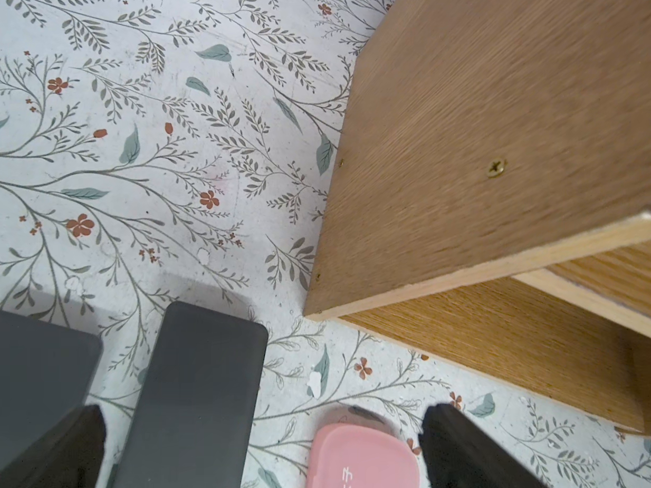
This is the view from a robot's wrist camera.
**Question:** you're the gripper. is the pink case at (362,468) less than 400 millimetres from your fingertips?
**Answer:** yes

